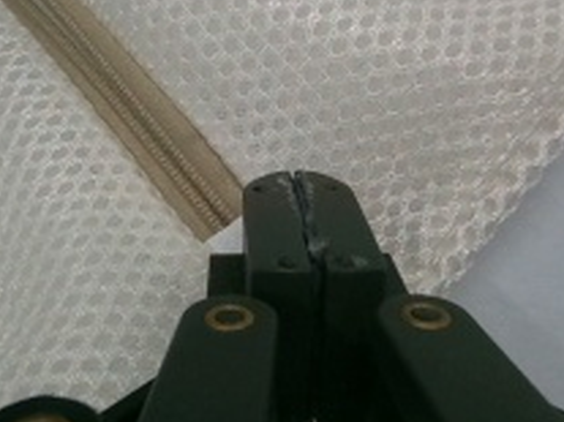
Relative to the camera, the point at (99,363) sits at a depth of 0.085 meters.
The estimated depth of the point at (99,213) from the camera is 0.096 meters.
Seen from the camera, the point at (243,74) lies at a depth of 0.102 meters.
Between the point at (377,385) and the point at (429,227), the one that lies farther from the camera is the point at (429,227).
